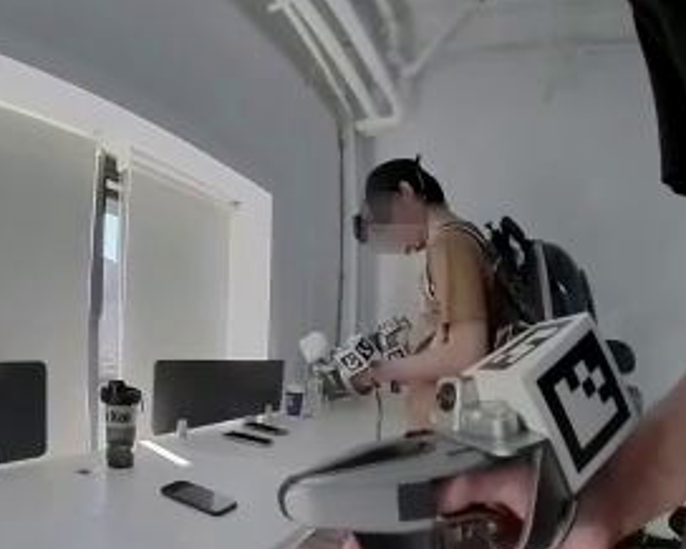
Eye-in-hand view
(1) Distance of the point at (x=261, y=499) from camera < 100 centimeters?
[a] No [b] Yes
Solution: b
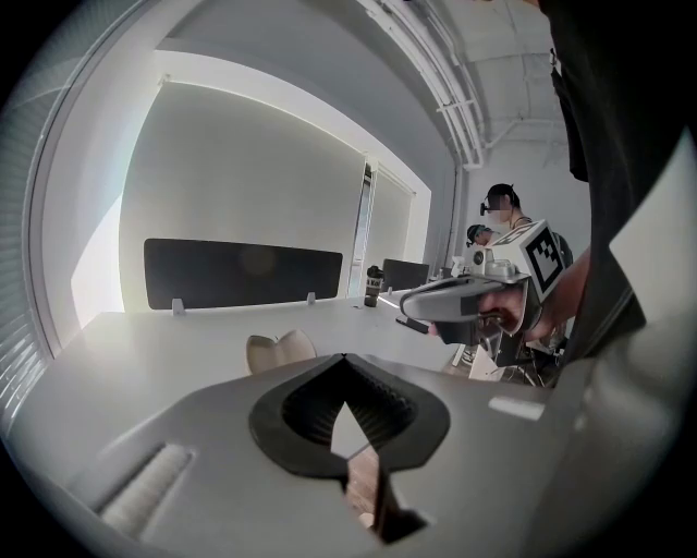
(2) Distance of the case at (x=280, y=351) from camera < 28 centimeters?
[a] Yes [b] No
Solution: b
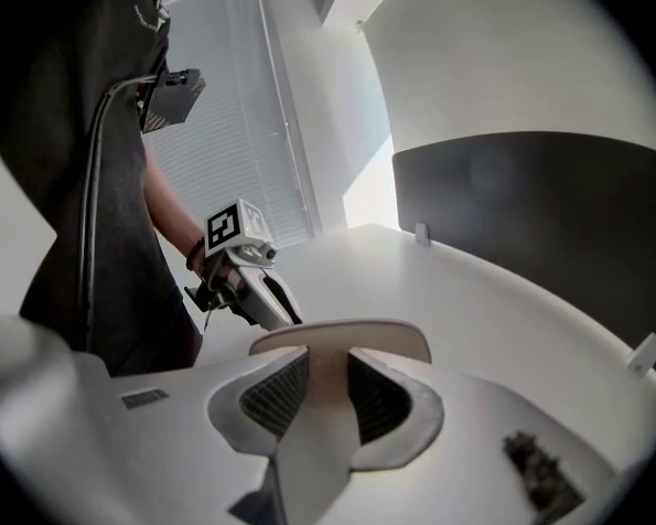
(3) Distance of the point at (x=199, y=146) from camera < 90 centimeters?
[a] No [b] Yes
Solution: b
